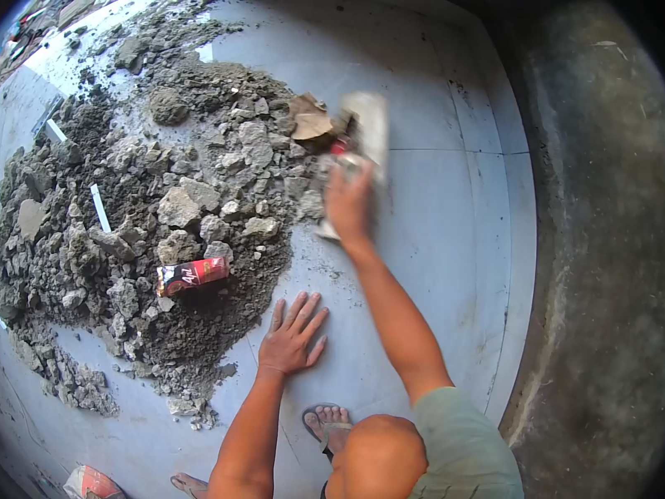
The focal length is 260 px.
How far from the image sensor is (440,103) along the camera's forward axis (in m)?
0.533

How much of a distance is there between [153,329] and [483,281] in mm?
811

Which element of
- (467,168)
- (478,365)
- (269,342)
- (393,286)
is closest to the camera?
(393,286)

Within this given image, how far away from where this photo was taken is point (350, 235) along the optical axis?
0.359 meters

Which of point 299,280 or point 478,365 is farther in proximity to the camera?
point 478,365

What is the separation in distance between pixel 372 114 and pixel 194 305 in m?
0.464

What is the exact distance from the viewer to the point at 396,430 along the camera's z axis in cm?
21.1

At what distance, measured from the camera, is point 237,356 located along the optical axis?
44.1 centimetres

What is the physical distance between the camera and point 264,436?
0.269m

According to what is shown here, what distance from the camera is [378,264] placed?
13.92 inches

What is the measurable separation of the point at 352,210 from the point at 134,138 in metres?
0.394

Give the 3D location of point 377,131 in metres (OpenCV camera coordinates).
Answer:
(0.082, -0.214, 0.423)

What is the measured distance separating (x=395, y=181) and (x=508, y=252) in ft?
1.612

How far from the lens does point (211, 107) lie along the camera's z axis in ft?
1.172

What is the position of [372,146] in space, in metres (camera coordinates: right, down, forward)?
(0.073, -0.183, 0.426)

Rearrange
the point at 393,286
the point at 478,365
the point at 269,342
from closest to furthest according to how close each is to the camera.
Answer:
the point at 393,286
the point at 269,342
the point at 478,365

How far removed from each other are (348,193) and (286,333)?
0.856 ft

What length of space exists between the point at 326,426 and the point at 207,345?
1.079ft

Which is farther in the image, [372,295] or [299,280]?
[299,280]

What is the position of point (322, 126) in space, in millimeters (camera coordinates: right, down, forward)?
(-15, -202, 385)

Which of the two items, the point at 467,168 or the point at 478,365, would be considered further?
the point at 478,365

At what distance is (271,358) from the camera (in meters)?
0.437

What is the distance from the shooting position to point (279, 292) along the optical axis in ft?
1.488
